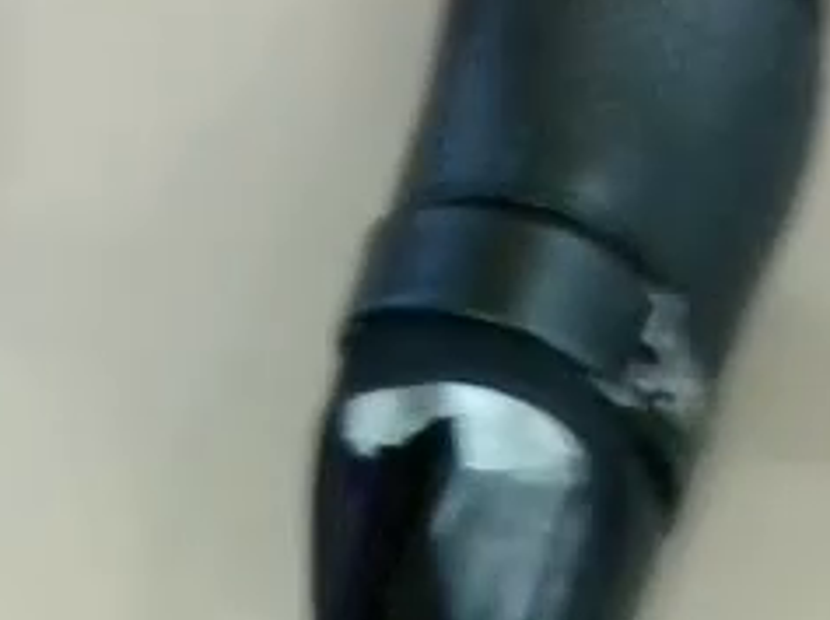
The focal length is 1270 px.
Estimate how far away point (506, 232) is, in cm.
23.2
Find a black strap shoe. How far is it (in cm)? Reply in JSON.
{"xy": [611, 155], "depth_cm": 23.7}
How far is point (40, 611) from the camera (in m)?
0.422
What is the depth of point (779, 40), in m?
0.249
